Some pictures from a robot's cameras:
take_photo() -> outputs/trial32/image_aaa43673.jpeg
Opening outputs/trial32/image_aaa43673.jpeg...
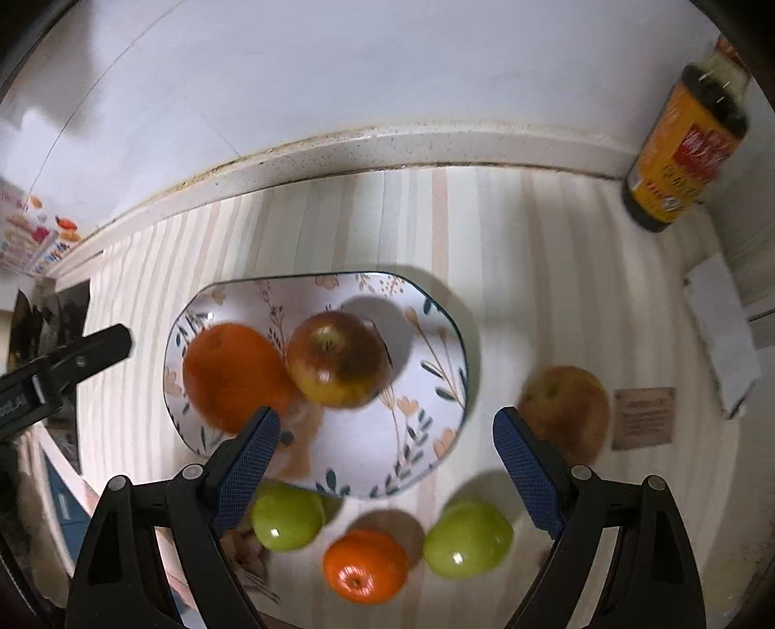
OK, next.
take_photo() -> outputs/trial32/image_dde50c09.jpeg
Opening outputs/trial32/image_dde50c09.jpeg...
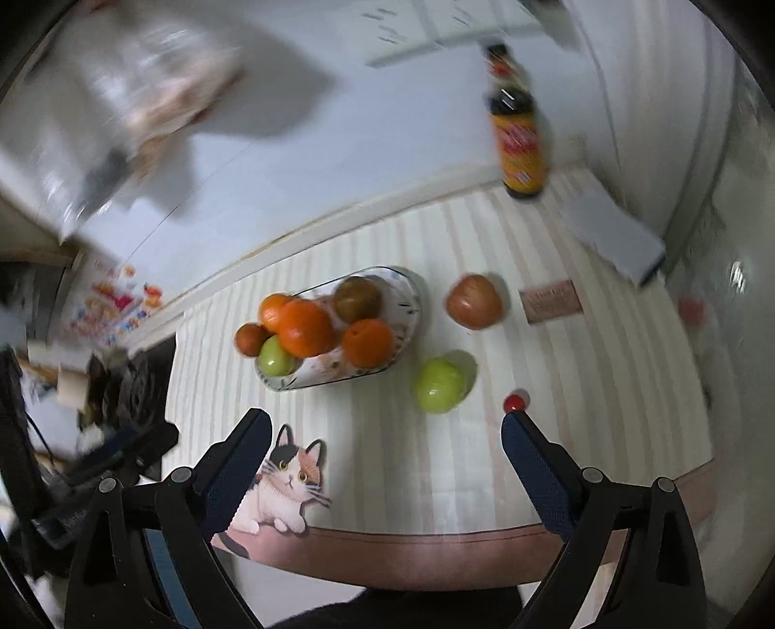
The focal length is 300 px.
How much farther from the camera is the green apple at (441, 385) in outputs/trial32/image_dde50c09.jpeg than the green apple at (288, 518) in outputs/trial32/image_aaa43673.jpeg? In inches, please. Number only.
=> 5.3
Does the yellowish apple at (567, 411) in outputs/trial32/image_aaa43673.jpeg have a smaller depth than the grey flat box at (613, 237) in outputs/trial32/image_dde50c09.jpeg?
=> Yes.
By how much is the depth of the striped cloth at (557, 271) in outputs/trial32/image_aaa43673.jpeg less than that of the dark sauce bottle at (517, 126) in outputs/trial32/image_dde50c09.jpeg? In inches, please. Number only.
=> 2.8
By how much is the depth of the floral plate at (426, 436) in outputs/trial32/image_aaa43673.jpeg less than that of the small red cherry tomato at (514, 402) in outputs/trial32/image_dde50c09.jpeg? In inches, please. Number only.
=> 4.1
